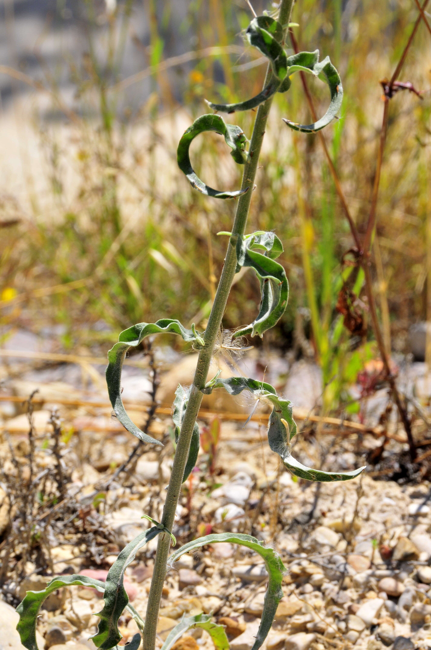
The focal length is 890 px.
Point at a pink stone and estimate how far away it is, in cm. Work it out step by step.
Position in the image: (102, 579)
Endpoints: (82, 571), (137, 593)
Apparent span = √((137 − 82)² + (593 − 571)²) = 59 px
Real span ≈ 3.3 cm
Depth = focal length × real span / apparent span = 890 × 3.3 / 59 = 49.8 cm
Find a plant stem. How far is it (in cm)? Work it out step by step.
Position in the image: (368, 240)
Endpoints: (290, 32), (413, 458)
Apparent span = √((413 − 290)² + (458 − 32)²) = 443 px
Real span ≈ 28.8 cm
Depth = focal length × real span / apparent span = 890 × 28.8 / 443 = 57.9 cm
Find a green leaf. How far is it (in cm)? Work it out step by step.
Position in the image: (280, 426)
Endpoints: (232, 377), (330, 481)
Apparent span = √((330 − 232)² + (481 − 377)²) = 143 px
Real span ≈ 6.0 cm
Depth = focal length × real span / apparent span = 890 × 6.0 / 143 = 37.3 cm
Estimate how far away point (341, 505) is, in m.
0.571
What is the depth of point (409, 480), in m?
0.590
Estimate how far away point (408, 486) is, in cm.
58.5
